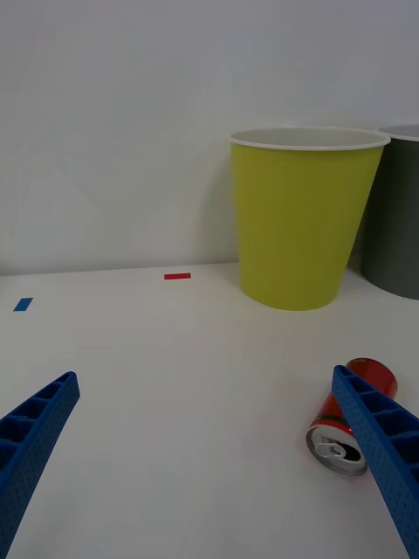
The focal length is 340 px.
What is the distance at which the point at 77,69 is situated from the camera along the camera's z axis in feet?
1.57

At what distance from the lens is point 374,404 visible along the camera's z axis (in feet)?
0.42

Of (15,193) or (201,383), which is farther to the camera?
(15,193)

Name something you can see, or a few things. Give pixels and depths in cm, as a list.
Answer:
- can (330, 421): 28.2 cm

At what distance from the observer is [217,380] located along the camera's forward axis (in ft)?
1.27

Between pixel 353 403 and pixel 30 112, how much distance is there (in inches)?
22.49

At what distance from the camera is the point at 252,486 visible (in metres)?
0.28

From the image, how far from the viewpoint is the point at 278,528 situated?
9.96 inches

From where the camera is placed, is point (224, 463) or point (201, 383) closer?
point (224, 463)

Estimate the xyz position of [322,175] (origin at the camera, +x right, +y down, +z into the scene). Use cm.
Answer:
(12.8, -11.8, 38.2)

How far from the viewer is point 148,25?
46.1 centimetres

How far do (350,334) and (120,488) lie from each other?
1.078 feet

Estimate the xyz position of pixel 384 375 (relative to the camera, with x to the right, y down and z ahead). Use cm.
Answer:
(16.8, 9.0, 32.5)

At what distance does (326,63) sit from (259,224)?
0.894ft

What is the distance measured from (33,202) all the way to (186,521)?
515mm

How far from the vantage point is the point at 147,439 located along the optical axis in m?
0.32

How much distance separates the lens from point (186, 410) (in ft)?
1.15

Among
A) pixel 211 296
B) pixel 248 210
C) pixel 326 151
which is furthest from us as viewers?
pixel 211 296
